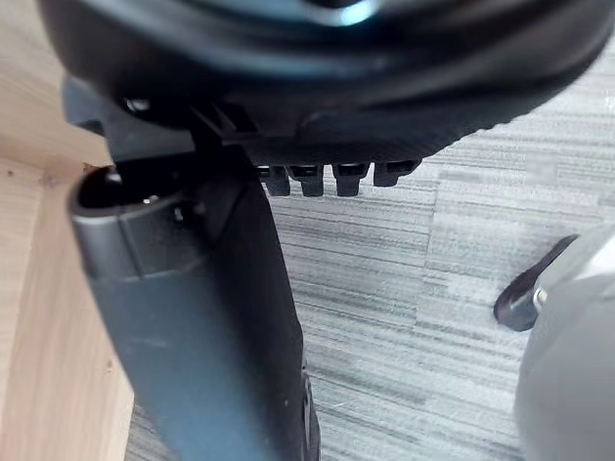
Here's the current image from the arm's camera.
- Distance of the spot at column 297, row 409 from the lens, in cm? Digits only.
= 8.0
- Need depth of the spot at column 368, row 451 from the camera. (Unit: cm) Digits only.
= 52.2
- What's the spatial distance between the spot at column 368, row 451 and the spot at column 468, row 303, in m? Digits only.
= 0.323
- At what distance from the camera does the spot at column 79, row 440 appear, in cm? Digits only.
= 62.9
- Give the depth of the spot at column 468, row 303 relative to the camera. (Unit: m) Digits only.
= 0.499
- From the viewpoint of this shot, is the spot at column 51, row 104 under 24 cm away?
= no
